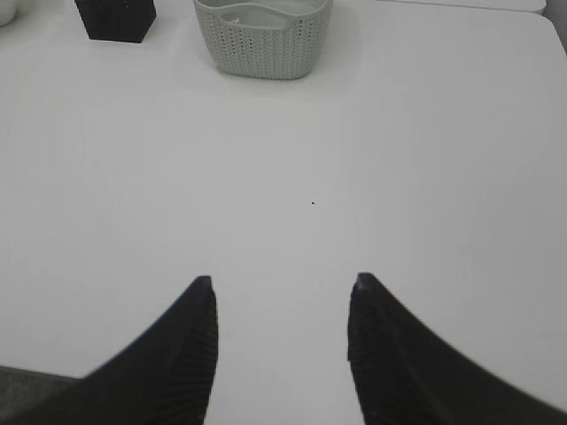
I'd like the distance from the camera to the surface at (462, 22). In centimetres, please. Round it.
60 cm

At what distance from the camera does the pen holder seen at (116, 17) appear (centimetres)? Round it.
55 cm

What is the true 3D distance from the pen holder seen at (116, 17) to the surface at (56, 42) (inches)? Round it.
4 in

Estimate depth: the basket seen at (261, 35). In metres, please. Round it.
0.47 m

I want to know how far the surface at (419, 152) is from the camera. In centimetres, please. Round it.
46 cm

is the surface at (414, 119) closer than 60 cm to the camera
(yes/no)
Yes

